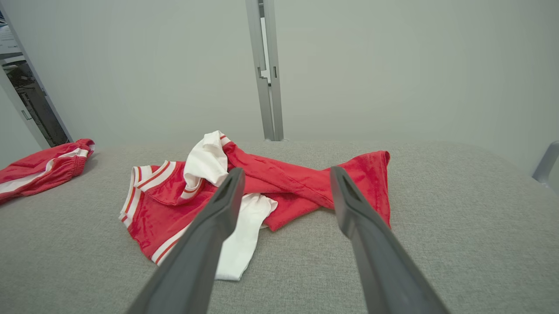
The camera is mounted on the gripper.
Q1. Is the spot at pixel [282, 40] or the spot at pixel [463, 159] the nearer one?
A1. the spot at pixel [463, 159]

Q2. Between the spot at pixel [282, 40] and the spot at pixel [463, 159], what's the distance? Round it. Say it as you would aloud.
A2. fifty-six centimetres

Q3. What is the direct line distance between the spot at pixel [284, 266] and the spot at pixel [328, 44]? Round it. Say it as you would aloud.
A3. sixty-four centimetres

Q4. how far away is the spot at pixel [212, 99] from the camera in this shot
Round it. Say it as you would aloud.
A4. eighty centimetres

Q5. Need depth of the spot at pixel [328, 44] from the camera. Round it. Say it as you would aloud.
A5. sixty-five centimetres

